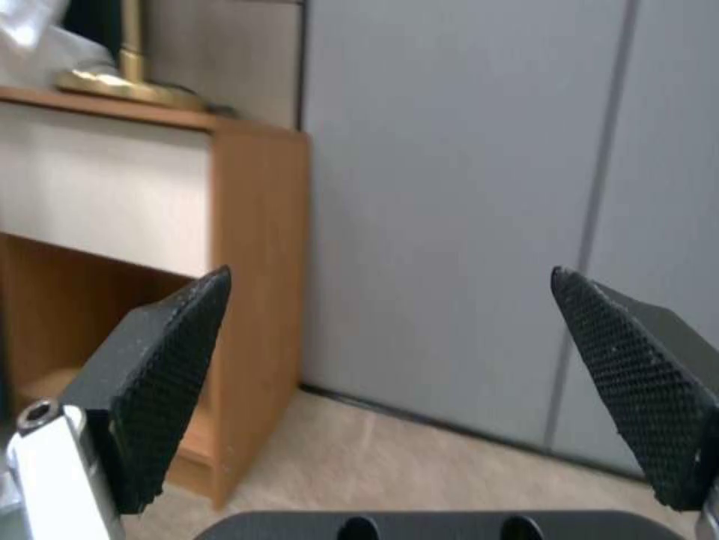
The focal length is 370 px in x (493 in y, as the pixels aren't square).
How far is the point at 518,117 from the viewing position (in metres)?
0.613

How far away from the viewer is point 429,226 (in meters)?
0.698

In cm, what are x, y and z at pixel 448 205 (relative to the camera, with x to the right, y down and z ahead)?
(16.4, -8.9, 68.0)

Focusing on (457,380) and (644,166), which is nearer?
(644,166)

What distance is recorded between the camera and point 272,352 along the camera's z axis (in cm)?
67.8

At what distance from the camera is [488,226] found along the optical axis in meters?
0.667

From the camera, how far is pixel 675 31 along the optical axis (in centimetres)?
52.9

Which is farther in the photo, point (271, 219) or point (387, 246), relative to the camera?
point (387, 246)

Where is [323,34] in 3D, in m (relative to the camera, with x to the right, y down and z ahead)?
(-0.068, -0.329, 0.676)

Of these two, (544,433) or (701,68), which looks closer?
(701,68)

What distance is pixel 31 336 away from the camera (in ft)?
1.995

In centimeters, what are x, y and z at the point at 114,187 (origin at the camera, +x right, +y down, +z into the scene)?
(-30.3, -7.7, 44.8)

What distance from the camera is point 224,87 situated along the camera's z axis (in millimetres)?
749

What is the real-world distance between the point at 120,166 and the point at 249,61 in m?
0.363

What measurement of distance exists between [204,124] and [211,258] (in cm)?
12.1

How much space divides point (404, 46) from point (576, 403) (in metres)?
0.593

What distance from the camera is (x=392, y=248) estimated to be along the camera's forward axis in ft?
2.393

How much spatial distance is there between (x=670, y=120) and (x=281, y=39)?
662mm

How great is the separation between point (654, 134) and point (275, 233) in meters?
0.617

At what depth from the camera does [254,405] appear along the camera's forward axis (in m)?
0.626

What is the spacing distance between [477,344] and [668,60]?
0.452 meters
